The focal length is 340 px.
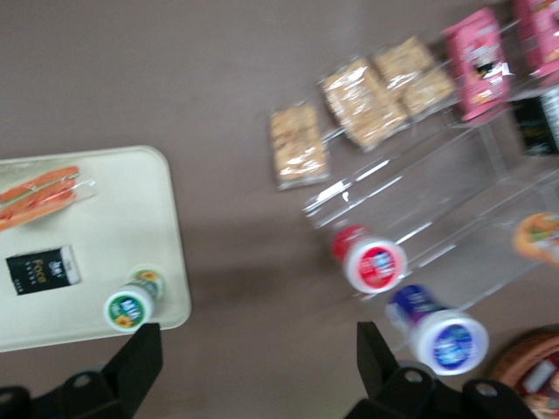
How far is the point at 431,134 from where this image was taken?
48.7 centimetres

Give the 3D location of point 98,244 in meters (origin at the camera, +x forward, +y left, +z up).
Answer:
(0.474, 0.262, -0.049)

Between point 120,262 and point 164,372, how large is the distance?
0.186 metres

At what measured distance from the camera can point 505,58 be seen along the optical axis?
477 mm

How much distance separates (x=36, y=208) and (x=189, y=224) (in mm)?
183

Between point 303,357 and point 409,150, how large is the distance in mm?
358

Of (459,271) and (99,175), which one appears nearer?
(99,175)

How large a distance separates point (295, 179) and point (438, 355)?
24.7 cm

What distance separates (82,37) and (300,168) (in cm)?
32.8

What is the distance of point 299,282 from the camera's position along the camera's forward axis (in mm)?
510

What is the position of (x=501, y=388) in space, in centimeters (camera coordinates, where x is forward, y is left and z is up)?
(8.8, -5.8, -4.8)

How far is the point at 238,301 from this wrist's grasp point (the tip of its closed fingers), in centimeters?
36.7

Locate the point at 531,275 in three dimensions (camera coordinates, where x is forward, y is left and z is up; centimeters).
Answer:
(54.2, -40.3, -10.6)

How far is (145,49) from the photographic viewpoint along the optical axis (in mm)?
438

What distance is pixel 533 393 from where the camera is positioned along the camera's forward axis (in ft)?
1.710

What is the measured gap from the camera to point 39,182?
40.0 cm

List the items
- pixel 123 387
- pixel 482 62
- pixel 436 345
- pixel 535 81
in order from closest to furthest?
pixel 123 387, pixel 436 345, pixel 482 62, pixel 535 81

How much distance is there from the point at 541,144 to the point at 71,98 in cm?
58.0

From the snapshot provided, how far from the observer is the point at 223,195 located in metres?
0.479

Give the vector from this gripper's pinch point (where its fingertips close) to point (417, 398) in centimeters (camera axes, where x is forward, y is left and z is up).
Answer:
(-6.9, -4.4, 0.5)

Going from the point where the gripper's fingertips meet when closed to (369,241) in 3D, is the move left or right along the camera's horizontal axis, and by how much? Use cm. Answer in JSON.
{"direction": "right", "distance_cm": 9.6}

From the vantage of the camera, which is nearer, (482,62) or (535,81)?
(482,62)

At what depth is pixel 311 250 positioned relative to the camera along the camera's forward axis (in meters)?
0.503

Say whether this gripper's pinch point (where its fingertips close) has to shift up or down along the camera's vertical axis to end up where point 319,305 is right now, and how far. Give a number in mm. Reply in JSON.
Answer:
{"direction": "down", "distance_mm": 94}

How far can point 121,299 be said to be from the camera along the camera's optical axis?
15.95 inches

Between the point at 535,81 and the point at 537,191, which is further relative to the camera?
the point at 537,191

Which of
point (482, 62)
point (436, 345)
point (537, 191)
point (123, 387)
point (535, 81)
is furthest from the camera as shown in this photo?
point (537, 191)
